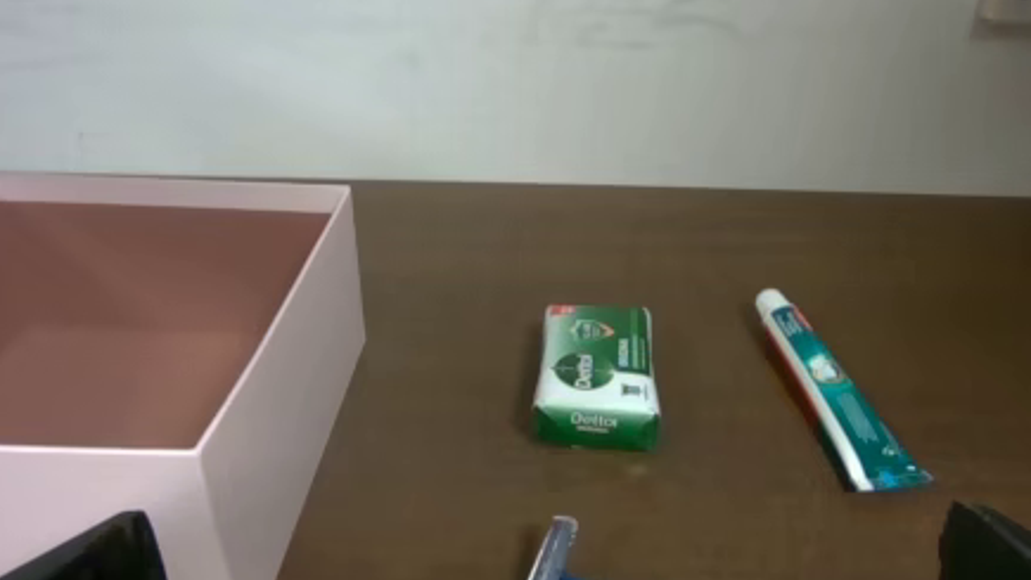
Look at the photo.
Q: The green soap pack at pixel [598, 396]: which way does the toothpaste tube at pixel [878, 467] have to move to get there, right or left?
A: left
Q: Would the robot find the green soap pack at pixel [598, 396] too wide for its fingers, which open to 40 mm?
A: yes
